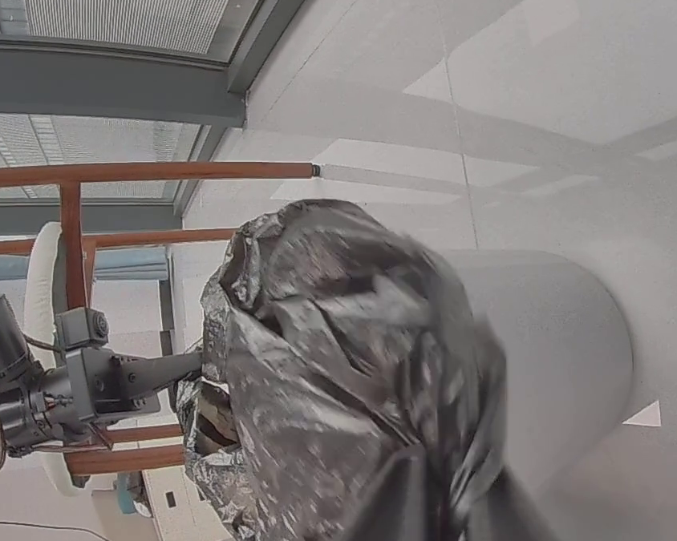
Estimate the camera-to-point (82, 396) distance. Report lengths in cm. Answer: Depth: 27.1 centimetres.
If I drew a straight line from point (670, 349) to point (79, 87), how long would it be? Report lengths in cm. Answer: The distance is about 125.8 centimetres.
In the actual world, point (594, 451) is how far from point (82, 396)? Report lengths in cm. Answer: They're about 38.6 centimetres apart.
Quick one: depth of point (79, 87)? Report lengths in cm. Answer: Somewhere near 94.9 centimetres.
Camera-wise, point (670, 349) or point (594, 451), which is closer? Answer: Point (670, 349), it seems.
